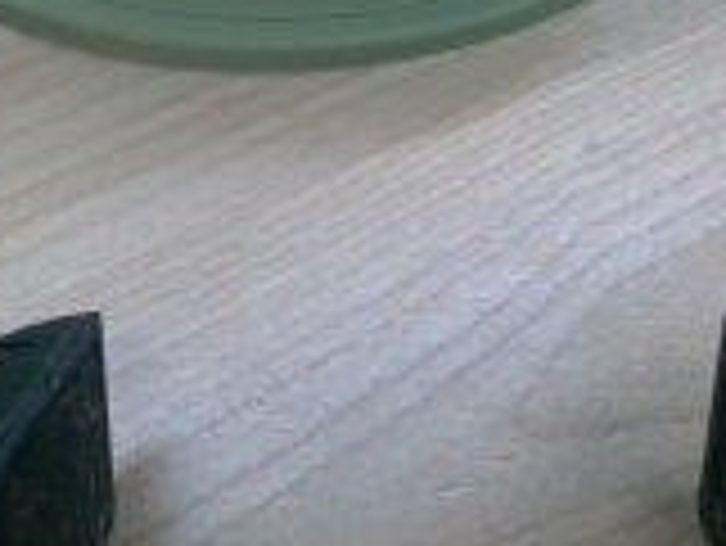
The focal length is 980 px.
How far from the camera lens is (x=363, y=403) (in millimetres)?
113

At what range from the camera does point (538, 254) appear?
12.5 centimetres

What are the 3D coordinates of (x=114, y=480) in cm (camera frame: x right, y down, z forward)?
(-2.8, 2.3, 10.7)

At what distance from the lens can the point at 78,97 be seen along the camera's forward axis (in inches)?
5.33

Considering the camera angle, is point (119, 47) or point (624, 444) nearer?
point (624, 444)

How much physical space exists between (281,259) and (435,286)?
0.063ft

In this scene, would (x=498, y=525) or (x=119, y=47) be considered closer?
(x=498, y=525)

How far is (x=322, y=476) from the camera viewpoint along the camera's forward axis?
108 millimetres

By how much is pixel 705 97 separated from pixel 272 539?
8.6cm

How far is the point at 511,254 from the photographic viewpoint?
0.408ft

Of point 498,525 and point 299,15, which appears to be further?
point 299,15

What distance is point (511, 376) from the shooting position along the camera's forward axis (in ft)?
0.38

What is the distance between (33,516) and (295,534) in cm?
3.9

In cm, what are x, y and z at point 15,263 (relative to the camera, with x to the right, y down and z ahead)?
(-4.4, -0.1, 12.1)

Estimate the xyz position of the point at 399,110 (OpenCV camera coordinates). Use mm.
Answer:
(5, -22, 136)

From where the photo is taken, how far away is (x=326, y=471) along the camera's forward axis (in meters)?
0.11

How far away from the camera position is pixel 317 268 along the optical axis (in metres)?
0.12

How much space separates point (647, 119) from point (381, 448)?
61 mm

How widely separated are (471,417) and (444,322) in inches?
0.50

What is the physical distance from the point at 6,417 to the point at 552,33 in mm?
102

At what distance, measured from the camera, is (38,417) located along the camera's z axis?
7.4 centimetres
